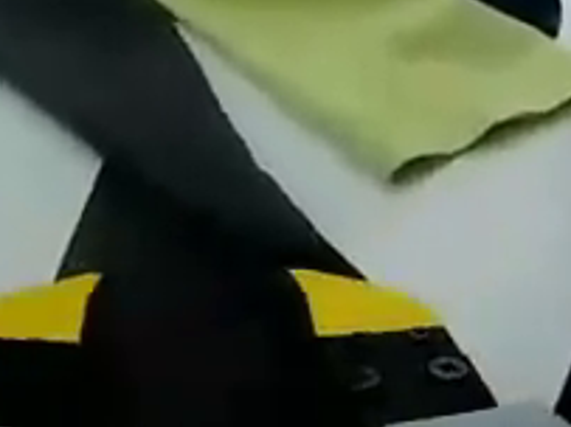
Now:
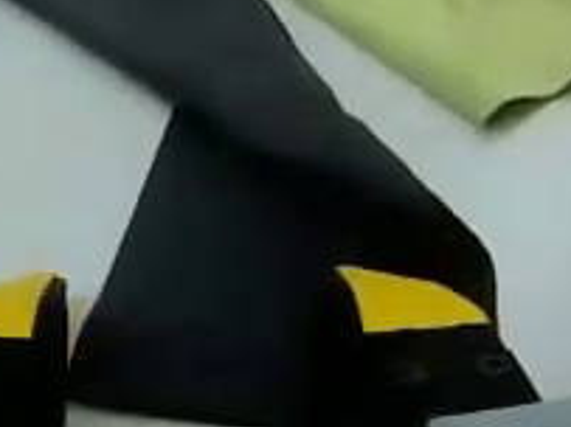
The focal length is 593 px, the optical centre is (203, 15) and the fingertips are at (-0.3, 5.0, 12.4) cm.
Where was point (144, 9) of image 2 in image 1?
[80, 61]
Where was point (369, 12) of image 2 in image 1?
[291, 70]
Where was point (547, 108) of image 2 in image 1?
[451, 164]
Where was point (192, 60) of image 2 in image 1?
[122, 113]
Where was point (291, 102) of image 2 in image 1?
[210, 157]
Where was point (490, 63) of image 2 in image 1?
[400, 120]
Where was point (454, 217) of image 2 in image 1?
[354, 268]
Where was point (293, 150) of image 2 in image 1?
[209, 203]
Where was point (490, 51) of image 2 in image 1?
[401, 110]
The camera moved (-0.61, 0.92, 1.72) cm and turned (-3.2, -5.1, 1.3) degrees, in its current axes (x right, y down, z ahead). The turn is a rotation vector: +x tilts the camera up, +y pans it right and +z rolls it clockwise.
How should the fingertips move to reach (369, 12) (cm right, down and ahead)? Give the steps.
Same point in image 1: (291, 70)
Lens distortion: too large to triangulate
Depth by eye ≈ 20.9 cm
Right of the camera = (x − centre x) × depth / focal length = (369 − 203) × 20.9 / 593 = 5.9 cm
Down from the camera = (y − centre y) × depth / focal length = (12 − 15) × 20.9 / 593 = -0.1 cm
From the fingertips = (right, down, depth) − fingertips = (5.9, -0.1, 20.9) − (-0.3, 5.0, 12.4) = (6.2, -5.1, 8.5) cm
Is that point where the fingertips would close? no
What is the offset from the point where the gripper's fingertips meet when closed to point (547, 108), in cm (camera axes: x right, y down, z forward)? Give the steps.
Same point in image 1: (451, 164)
Lens distortion: too large to triangulate
Depth by eye ≈ 16.5 cm
Right of the camera ≈ 11.0 cm
Down from the camera ≈ 2.9 cm
From the fingertips = (right, down, depth) − fingertips = (11.0, 2.9, 16.5) − (-0.3, 5.0, 12.4) = (11.3, -2.1, 4.1) cm
Is that point where the fingertips would close? no
